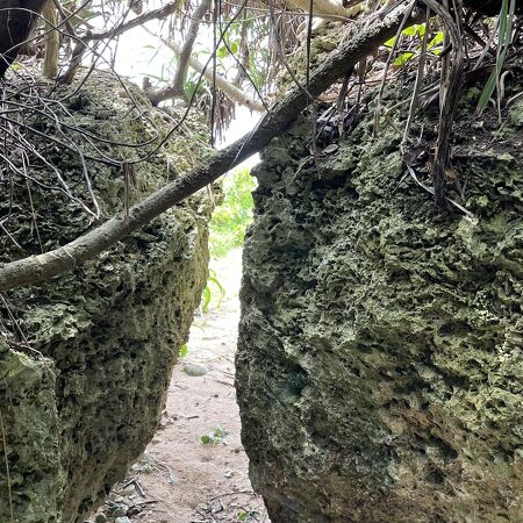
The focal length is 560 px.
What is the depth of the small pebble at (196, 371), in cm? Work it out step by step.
Edges: (182, 370), (208, 370)
Physical size ~ 19.0 cm
Apparent size = 208 - 182 = 26 px
Distance from the camera = focal length * physical size / apparent size = 560 * 19.0 / 26 = 409.2 cm
